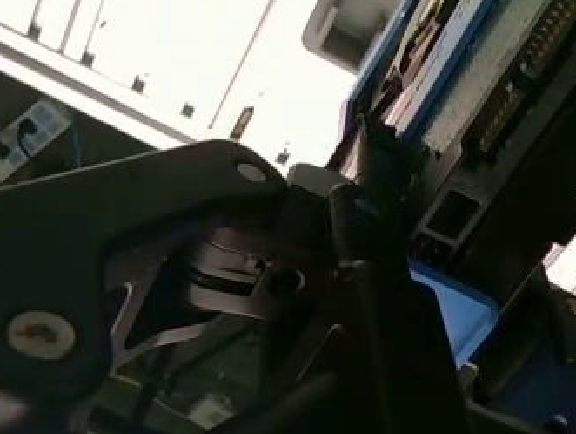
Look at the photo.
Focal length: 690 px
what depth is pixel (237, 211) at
about 10.3 centimetres
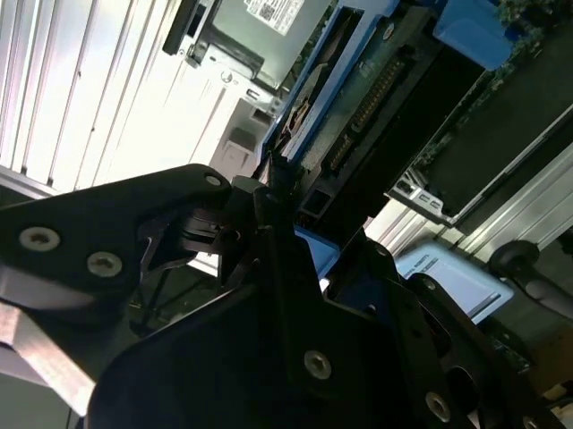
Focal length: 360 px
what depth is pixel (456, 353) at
about 10.0 centimetres
